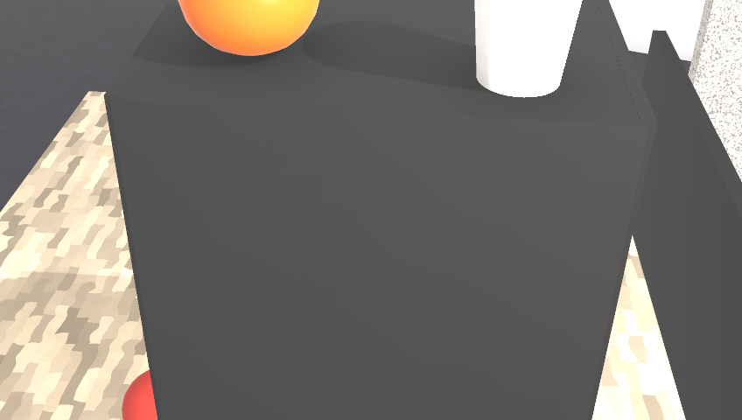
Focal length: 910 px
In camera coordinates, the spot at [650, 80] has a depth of 55.1 inches.
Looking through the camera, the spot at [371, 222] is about 19.7 inches away.
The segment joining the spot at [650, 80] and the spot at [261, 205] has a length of 41.1 inches.
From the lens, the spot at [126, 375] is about 38.1 inches away.
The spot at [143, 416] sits 33.1 inches from the camera.
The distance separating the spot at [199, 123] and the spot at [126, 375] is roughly 22.4 inches.
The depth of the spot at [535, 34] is 17.9 inches.
